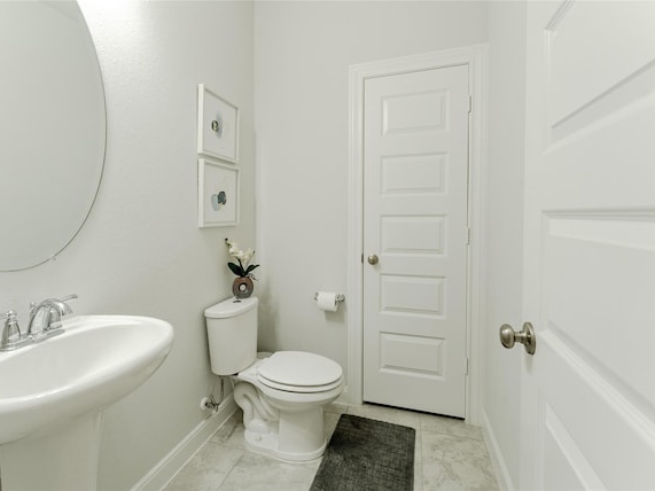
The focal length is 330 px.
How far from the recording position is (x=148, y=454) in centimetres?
137

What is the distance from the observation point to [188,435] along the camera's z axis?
160 cm

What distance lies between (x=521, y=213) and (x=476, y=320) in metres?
0.83

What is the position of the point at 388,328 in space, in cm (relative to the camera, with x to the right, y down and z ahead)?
(37, 51, 206)

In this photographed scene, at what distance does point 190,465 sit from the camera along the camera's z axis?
157 centimetres

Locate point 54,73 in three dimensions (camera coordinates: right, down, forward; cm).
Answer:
(-87, -55, 103)

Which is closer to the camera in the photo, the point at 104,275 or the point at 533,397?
the point at 533,397

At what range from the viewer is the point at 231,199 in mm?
1925

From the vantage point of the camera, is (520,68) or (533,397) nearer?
(533,397)

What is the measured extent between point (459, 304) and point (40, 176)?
1.97m

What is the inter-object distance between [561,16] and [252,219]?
1.88m

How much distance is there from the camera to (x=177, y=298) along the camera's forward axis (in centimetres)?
152

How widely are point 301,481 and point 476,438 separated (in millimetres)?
973

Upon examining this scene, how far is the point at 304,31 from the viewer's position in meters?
2.12

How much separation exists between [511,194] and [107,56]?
1657 mm

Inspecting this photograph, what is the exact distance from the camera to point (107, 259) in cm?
118

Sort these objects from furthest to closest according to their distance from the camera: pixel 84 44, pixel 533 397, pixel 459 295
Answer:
pixel 459 295 → pixel 84 44 → pixel 533 397

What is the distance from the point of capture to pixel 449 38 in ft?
6.15

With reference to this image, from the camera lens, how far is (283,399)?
5.04ft

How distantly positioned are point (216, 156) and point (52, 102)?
0.79 metres

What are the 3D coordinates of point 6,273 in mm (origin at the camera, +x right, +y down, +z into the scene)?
(-897, 78, 898)

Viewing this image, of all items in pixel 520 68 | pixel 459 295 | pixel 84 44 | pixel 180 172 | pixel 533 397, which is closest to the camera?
pixel 533 397

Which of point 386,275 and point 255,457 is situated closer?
point 255,457
